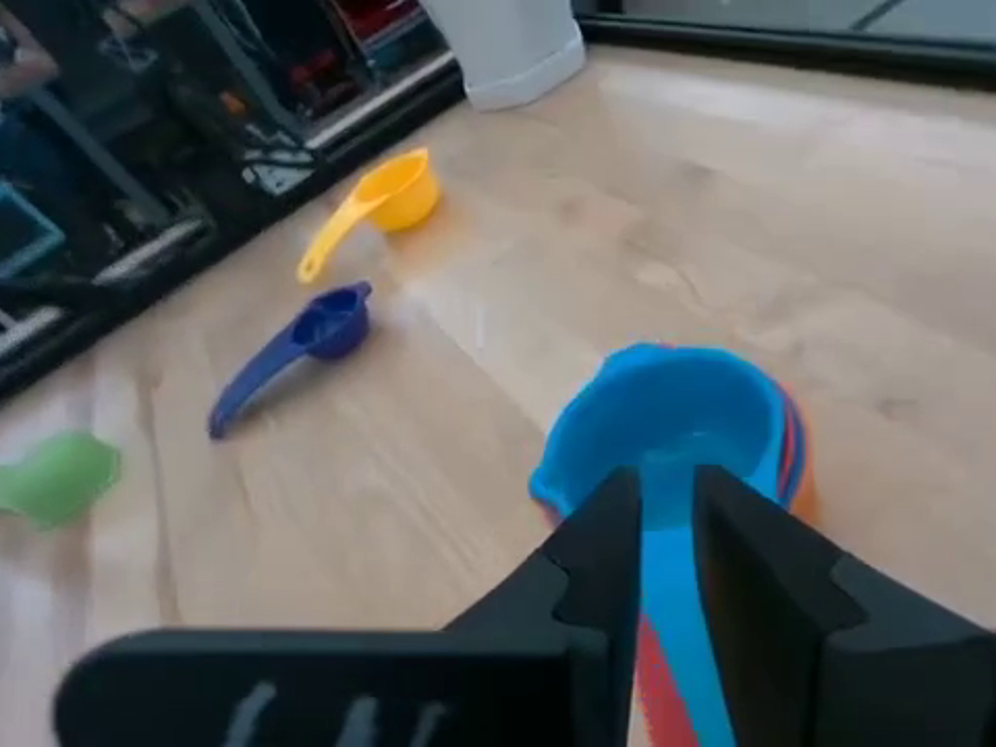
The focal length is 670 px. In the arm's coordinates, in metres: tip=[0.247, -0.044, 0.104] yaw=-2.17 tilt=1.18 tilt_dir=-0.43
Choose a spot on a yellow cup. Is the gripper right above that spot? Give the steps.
Yellow cup: at (393, 198)
Spot straight below the gripper: (798, 729)
Offset right in the image ~ -0.208 m
Offset up in the image ~ 0.374 m
Image right, in the arm's axes = (cos(yaw), sin(yaw)) = (cos(-2.17), sin(-2.17)) = (-0.564, -0.826)
Image up, in the arm's axes = (-sin(yaw), cos(yaw)) = (0.826, -0.564)
Move = offset right * image right + offset up * image up = -0.208 * (-0.564, -0.826) + 0.374 * (0.826, -0.564) = (0.426, -0.039) m
New position = tip + move = (0.247, -0.044) + (0.426, -0.039) = (0.673, -0.083) m
Length of the move = sqrt(0.426**2 + (-0.039)**2) = 0.428 m
Lined up (within 0.02 m)? 0.428 >= 0.02, so no
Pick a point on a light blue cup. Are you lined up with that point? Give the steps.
Light blue cup: at (673, 411)
Spot straight below the gripper: (798, 729)
Offset right in the image ~ -0.014 m
Offset up in the image ~ 0.084 m
Image right, in the arm's axes = (cos(yaw), sin(yaw)) = (cos(-2.17), sin(-2.17)) = (-0.564, -0.826)
Image up, in the arm's axes = (-sin(yaw), cos(yaw)) = (0.826, -0.564)
Move = offset right * image right + offset up * image up = -0.014 * (-0.564, -0.826) + 0.084 * (0.826, -0.564) = (0.077, -0.036) m
New position = tip + move = (0.247, -0.044) + (0.077, -0.036) = (0.324, -0.080) m
Length of the move = sqrt(0.077**2 + (-0.036)**2) = 0.085 m
Lined up (within 0.02 m)? 0.085 >= 0.02, so no
